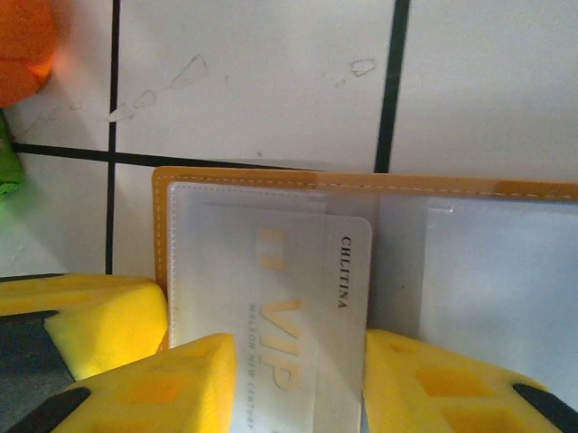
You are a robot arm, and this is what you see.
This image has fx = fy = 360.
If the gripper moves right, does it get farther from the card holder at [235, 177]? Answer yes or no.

Yes

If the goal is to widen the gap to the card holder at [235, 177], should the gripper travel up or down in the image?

Down

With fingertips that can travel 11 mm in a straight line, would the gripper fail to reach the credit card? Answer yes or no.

Yes

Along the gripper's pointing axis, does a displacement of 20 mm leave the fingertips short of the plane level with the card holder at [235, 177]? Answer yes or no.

Yes

